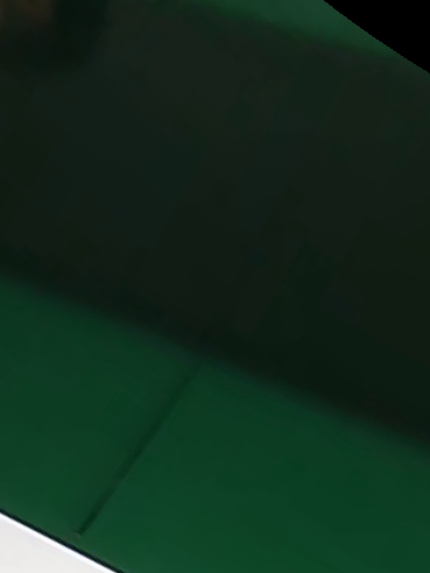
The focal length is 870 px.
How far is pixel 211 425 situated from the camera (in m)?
0.68

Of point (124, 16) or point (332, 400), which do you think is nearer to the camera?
point (332, 400)

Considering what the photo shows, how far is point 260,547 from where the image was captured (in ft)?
2.13

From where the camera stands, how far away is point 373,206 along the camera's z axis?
2.243ft

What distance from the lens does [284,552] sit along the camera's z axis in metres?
0.65

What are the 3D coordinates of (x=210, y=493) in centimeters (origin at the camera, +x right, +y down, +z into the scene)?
(-0.3, 16.0, 66.1)

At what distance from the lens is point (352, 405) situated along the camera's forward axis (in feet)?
2.27

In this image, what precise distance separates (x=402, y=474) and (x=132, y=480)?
0.21m

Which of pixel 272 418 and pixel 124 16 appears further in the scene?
pixel 124 16

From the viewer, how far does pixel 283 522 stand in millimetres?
658

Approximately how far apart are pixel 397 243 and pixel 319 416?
5.76 inches

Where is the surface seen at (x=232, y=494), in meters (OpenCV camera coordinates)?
(0.014, 0.162, 0.663)

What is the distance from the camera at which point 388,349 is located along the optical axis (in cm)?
69.6

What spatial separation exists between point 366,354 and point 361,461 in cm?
8.5

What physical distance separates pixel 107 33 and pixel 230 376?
2.205 feet

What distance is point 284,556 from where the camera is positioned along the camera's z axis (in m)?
0.65

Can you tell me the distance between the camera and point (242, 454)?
673 mm

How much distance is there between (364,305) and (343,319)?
19 millimetres

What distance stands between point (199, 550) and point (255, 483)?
0.222ft

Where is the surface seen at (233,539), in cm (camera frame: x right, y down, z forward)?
(1.5, 19.4, 65.0)
